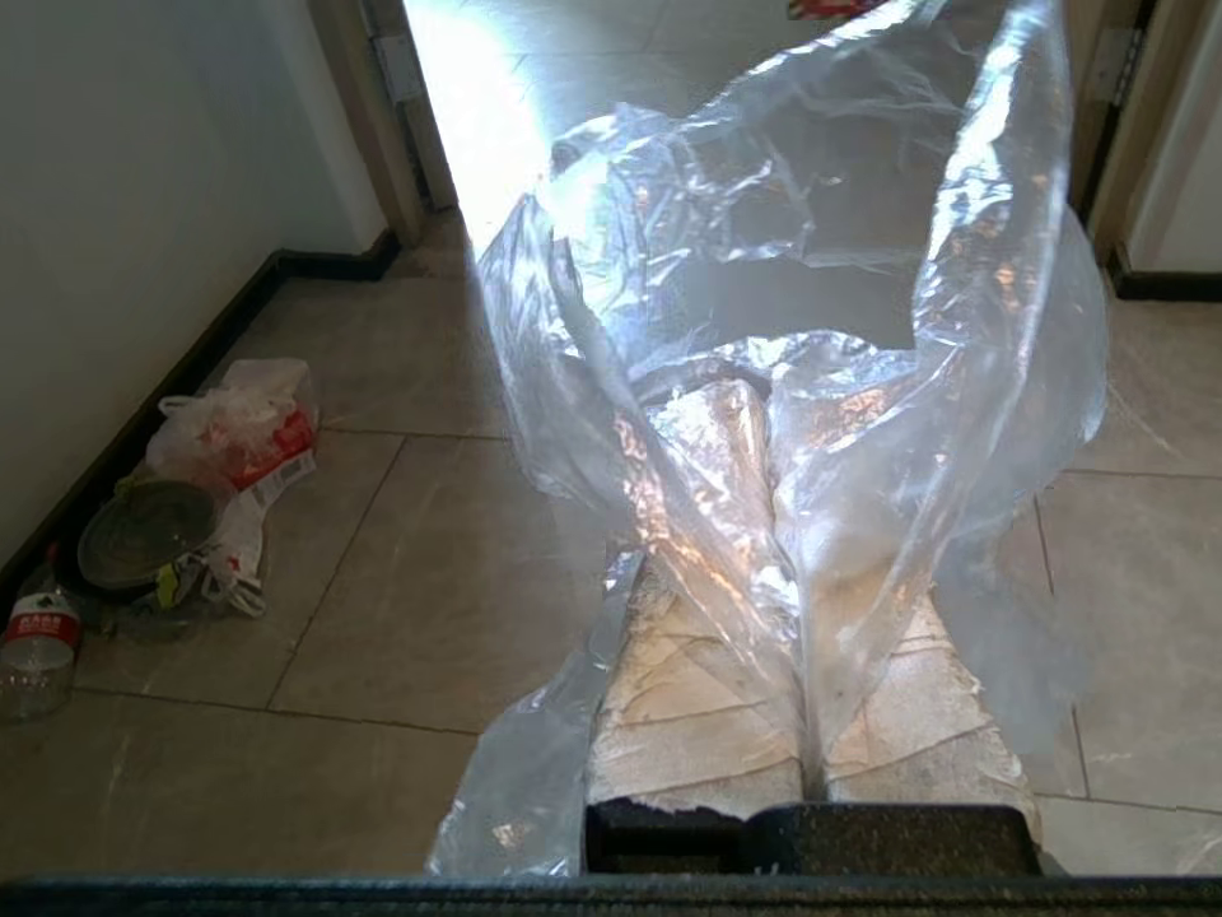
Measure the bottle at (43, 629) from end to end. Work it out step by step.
Real size ≈ 14.9 cm
Endpoints: (23, 720), (55, 580)
Size in the image = sqrt((55 - 23)^2 + (720 - 580)^2) = 144 px
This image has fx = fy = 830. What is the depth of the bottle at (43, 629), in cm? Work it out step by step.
Depth = focal length * real size / size in the image = 830 * 14.9 / 144 = 85.9 cm
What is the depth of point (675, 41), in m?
2.092
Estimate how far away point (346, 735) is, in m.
0.832
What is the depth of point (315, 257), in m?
1.401
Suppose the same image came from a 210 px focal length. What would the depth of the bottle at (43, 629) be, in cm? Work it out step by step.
Depth = focal length * real size / size in the image = 210 * 14.9 / 144 = 21.7 cm
